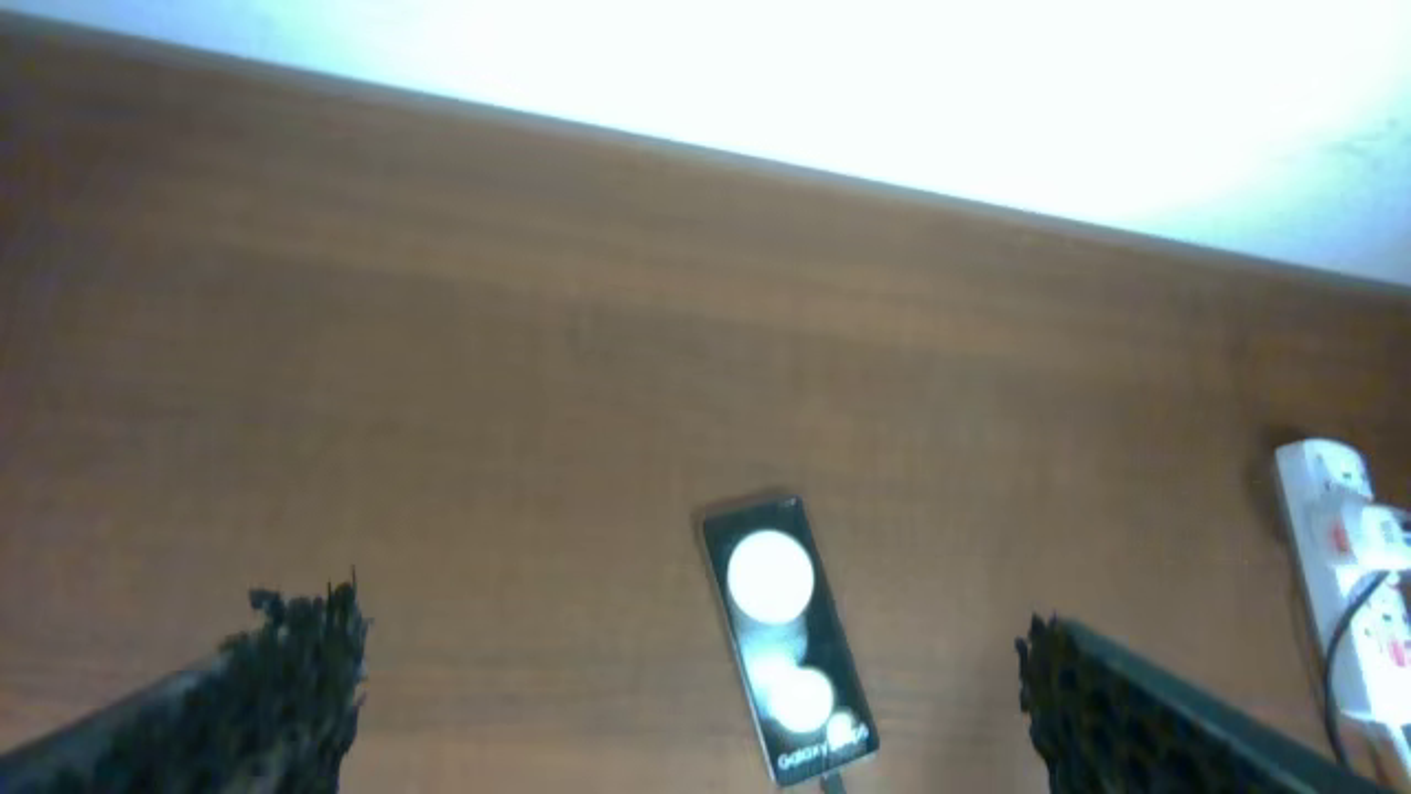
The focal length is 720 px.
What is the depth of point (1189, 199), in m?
0.60
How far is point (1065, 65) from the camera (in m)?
0.47
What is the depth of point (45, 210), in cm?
43.3
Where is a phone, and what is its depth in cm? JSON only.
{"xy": [785, 640], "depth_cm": 44.1}
